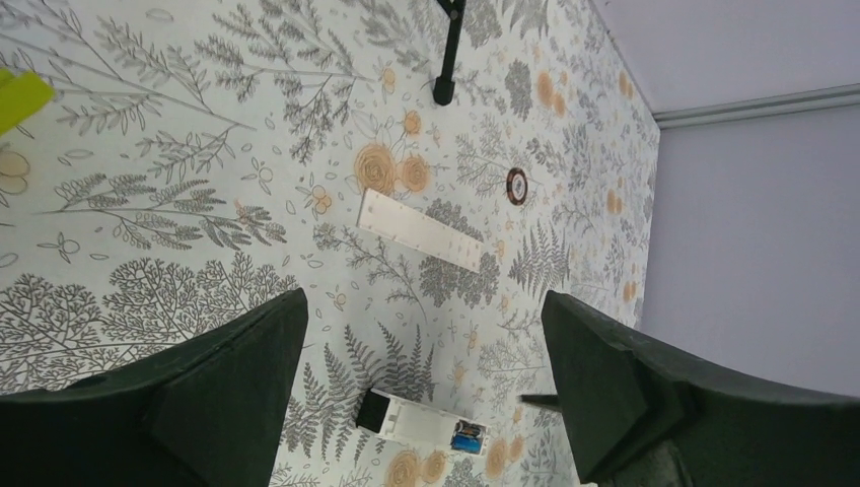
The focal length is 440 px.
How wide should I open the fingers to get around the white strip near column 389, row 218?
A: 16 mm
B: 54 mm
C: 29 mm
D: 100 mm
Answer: C
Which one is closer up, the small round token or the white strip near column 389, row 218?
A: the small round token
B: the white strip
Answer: B
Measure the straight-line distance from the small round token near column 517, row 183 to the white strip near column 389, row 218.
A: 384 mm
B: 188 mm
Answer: B
